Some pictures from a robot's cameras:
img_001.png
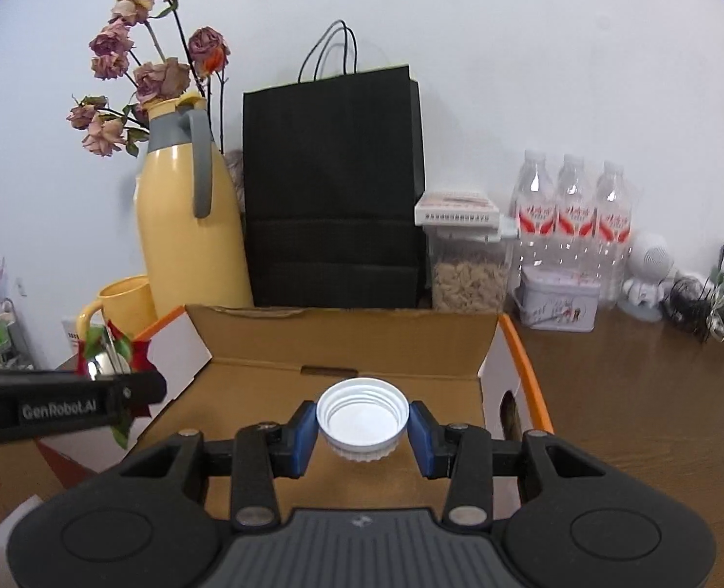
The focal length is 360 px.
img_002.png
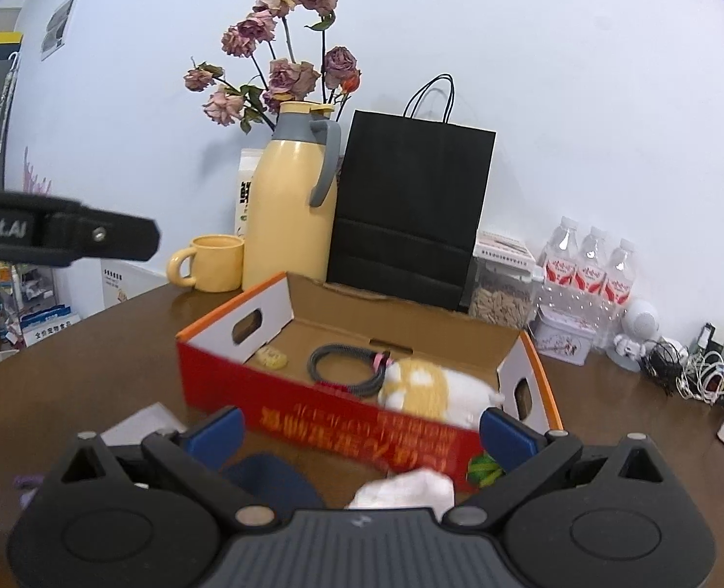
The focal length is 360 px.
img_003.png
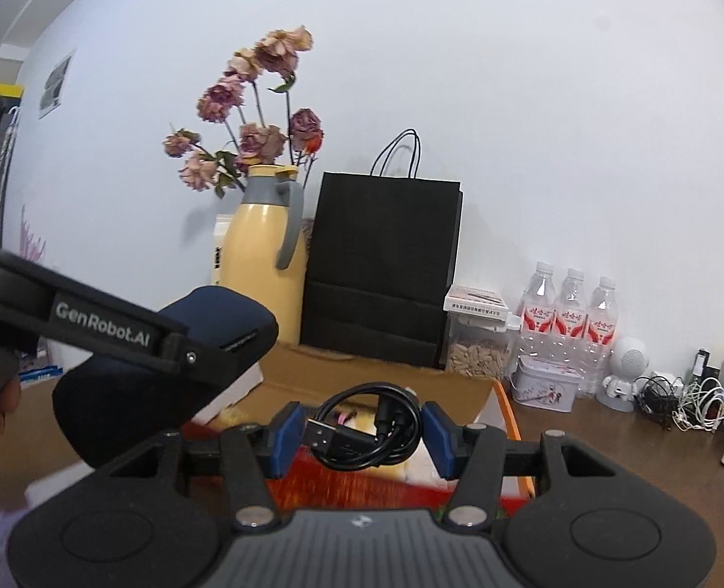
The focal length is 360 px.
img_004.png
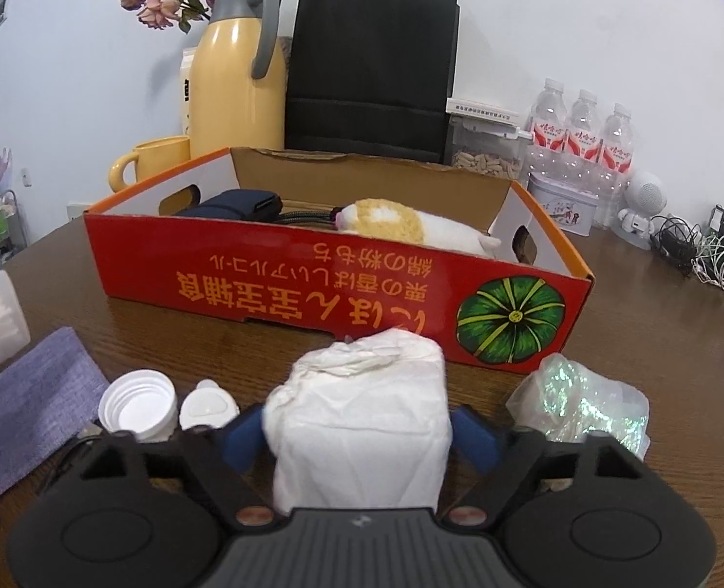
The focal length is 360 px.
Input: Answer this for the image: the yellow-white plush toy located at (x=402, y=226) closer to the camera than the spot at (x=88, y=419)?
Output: no
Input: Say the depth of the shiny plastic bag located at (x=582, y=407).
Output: That's 11.1 centimetres.
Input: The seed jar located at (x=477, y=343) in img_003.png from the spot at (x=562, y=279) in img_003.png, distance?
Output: That's roughly 22.6 centimetres.
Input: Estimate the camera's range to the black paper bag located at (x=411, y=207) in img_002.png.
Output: 59.2 centimetres, roughly.
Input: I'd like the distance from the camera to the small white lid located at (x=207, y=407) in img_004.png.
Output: 14.7 centimetres or so.
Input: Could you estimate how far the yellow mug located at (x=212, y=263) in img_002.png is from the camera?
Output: The camera is 54.4 centimetres from the yellow mug located at (x=212, y=263) in img_002.png.
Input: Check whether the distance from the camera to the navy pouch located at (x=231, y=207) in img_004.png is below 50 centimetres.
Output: yes
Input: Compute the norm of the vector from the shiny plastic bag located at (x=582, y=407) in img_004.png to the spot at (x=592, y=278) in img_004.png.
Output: Close to 8.3 centimetres.
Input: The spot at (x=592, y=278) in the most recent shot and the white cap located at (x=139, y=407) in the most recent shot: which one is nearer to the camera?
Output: That's the white cap located at (x=139, y=407) in the most recent shot.
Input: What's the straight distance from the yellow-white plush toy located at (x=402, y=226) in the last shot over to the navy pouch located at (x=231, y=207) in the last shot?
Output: They're about 14.4 centimetres apart.
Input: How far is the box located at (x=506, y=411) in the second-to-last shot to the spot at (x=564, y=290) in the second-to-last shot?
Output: About 36.6 centimetres.
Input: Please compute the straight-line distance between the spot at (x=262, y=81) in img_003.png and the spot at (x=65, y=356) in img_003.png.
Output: It comes to 140.7 centimetres.
